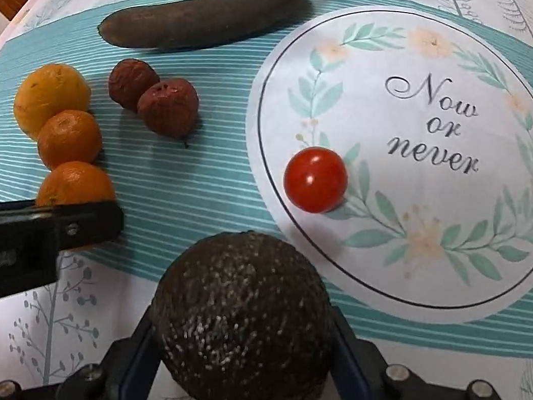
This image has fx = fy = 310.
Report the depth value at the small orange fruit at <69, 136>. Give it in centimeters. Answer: Approximately 14.3 cm.
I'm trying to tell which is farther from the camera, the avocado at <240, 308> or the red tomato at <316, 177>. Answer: The red tomato is farther.
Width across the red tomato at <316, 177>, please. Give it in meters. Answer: Around 0.026 m across.
